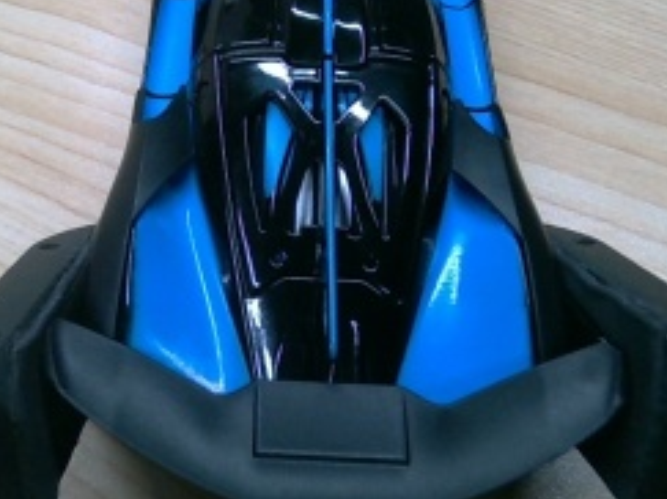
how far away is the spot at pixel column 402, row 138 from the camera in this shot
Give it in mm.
~81 mm.

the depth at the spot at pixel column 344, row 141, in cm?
~7.8 cm.

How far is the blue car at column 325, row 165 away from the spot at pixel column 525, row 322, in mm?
~31 mm.

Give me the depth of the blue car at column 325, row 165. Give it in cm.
~7.6 cm.

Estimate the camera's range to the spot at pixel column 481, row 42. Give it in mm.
~98 mm.

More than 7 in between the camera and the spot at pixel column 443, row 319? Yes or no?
No.

